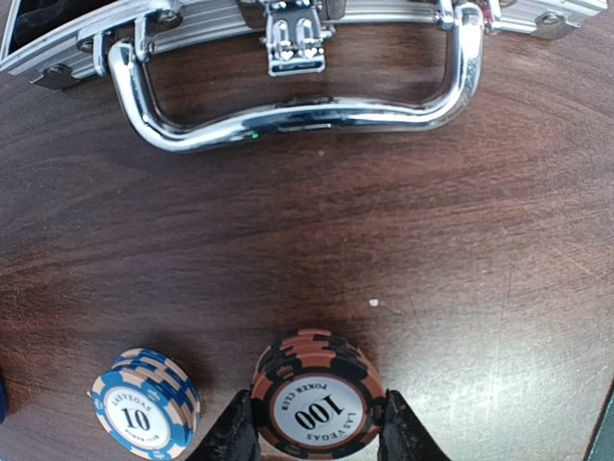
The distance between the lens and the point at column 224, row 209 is 9.9 centimeters.
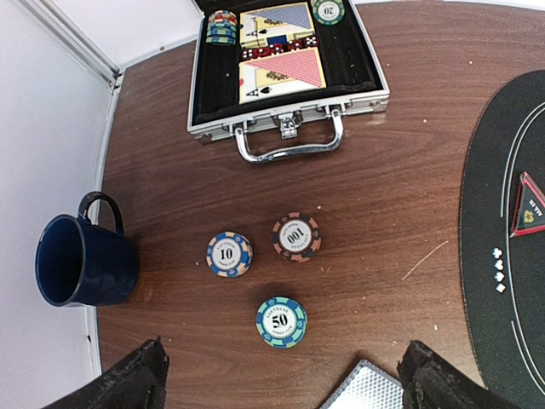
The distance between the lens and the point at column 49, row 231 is 23.2 centimeters.
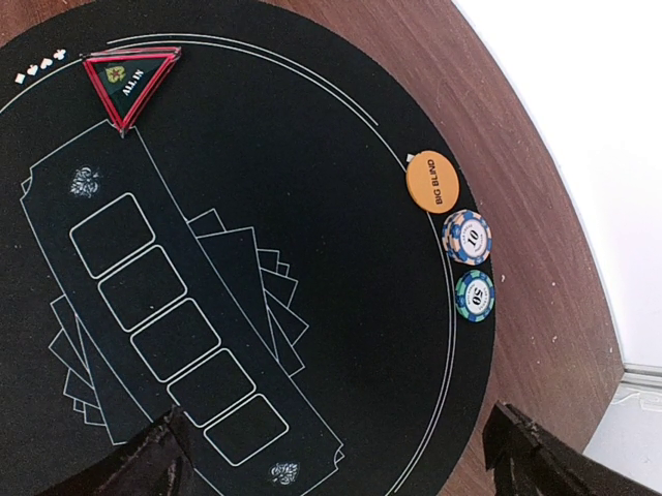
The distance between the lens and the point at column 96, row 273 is 16.7 centimeters.
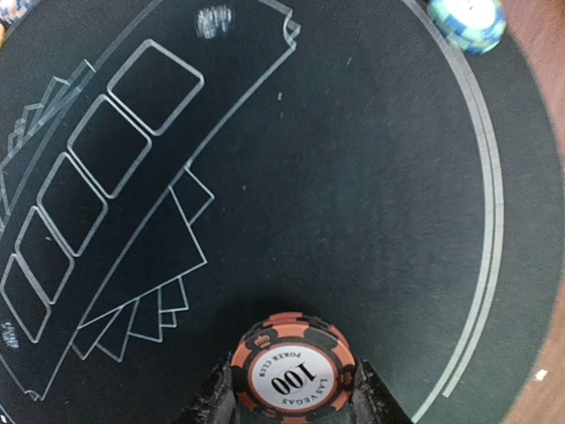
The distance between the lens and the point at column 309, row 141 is 11.1 centimeters.
